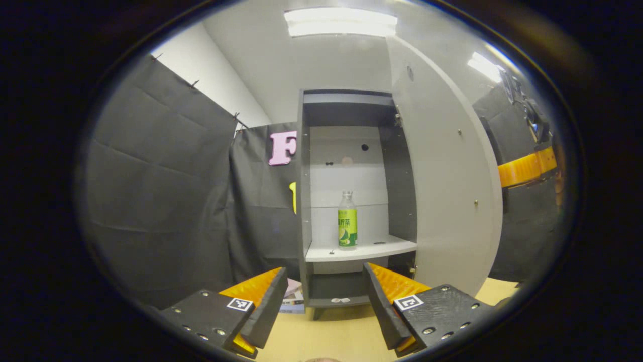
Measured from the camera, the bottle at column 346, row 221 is 0.51m away.
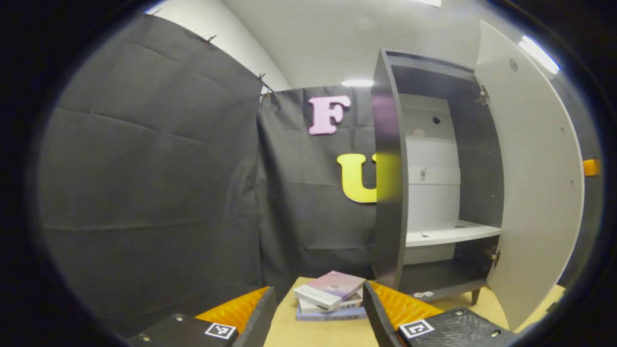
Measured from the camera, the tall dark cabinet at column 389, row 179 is 0.53m away.
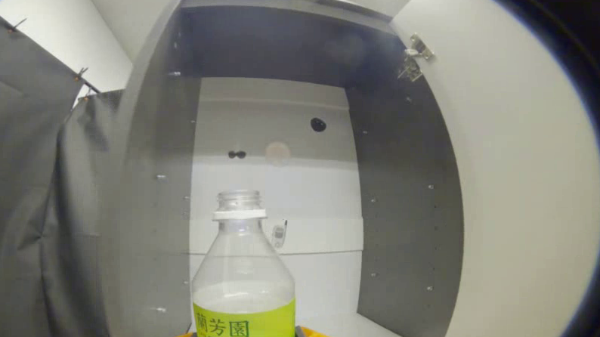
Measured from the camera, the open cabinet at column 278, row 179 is 0.52m away.
